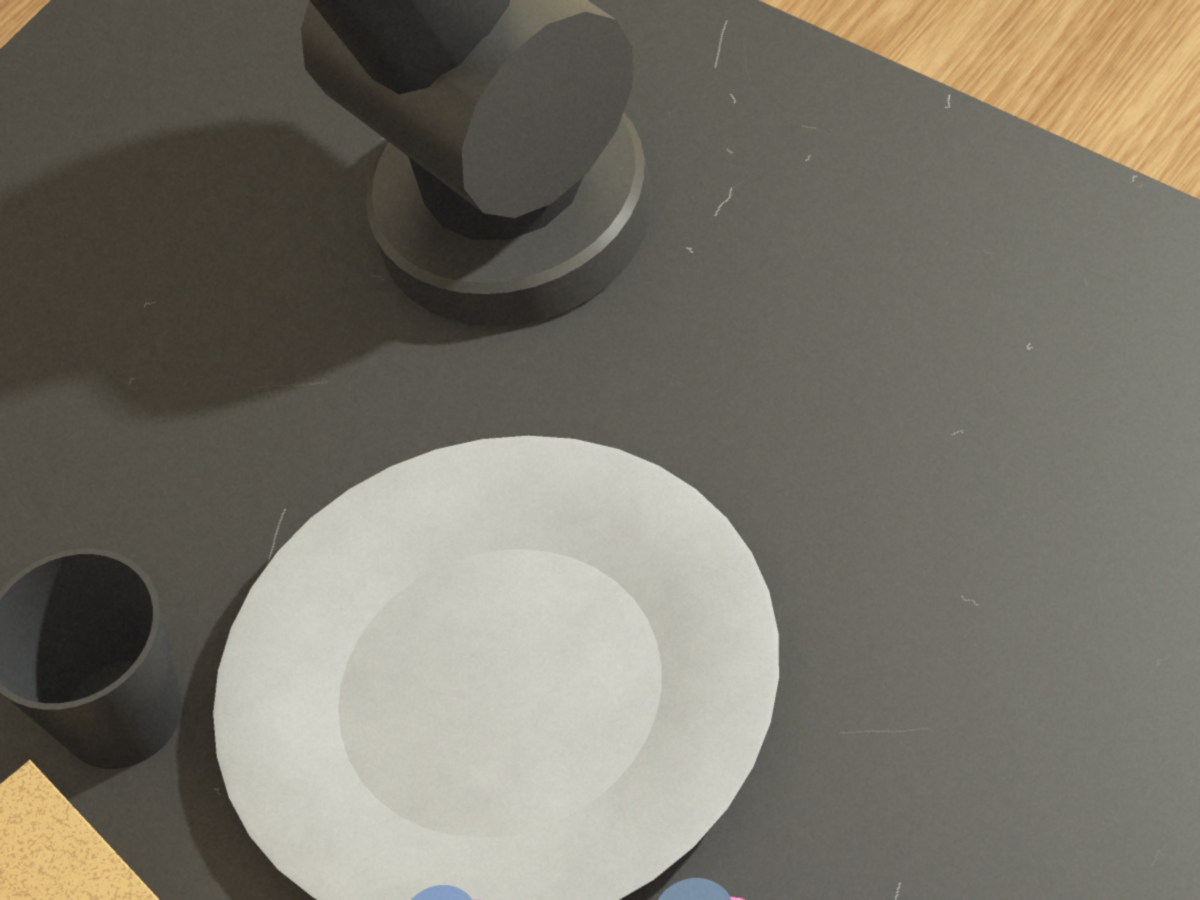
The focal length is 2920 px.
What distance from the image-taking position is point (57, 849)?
4.165ft

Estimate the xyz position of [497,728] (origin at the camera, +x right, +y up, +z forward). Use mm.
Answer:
(-47, -127, 1336)

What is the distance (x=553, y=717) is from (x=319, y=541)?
0.151 m

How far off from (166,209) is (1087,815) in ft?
1.967

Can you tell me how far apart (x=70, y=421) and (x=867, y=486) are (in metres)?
0.409

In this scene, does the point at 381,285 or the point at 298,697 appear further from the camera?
the point at 381,285

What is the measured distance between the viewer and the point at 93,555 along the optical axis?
1.336 meters

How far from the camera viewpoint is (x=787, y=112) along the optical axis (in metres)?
1.519

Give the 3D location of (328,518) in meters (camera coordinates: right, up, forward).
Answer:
(-0.130, -0.033, 1.401)

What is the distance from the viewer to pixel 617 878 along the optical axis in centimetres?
126.9

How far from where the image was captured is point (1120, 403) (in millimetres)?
1383

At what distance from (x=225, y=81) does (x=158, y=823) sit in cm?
45.3

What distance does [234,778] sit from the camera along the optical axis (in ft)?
4.358

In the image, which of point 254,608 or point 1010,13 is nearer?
point 254,608

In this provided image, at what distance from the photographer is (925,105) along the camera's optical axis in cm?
150.6

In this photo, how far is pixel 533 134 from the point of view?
4.519ft

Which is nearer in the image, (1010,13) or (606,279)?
(606,279)

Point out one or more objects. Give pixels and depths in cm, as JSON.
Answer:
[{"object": "plate", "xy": [497, 678], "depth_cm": 135.1}]
